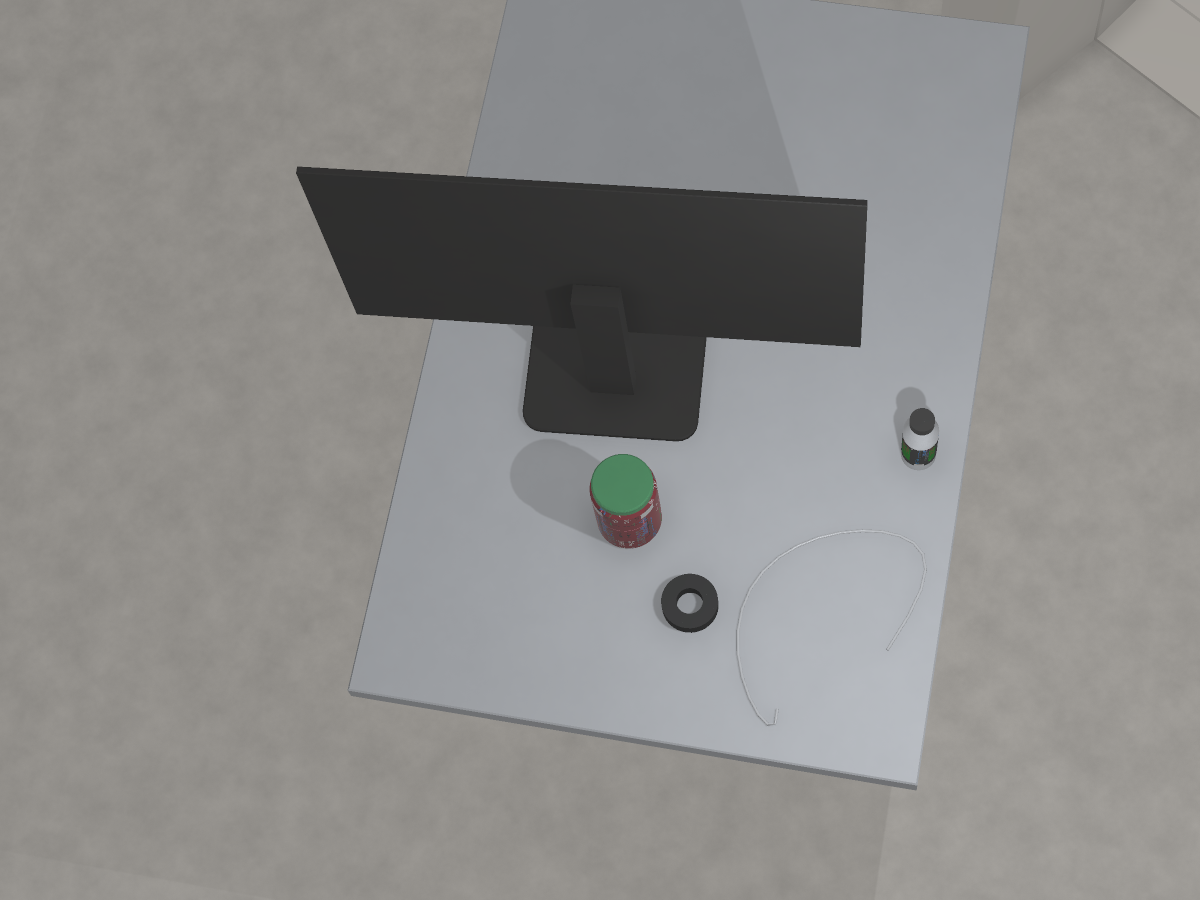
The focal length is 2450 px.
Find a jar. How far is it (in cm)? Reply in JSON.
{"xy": [625, 501], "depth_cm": 287.6}
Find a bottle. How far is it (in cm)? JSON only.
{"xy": [920, 440], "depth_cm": 291.7}
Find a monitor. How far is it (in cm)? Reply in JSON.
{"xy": [598, 279], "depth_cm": 280.1}
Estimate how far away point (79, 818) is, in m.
3.782
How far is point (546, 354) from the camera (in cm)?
308.4
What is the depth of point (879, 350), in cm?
306.0
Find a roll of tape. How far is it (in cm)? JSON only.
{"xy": [683, 588], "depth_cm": 295.2}
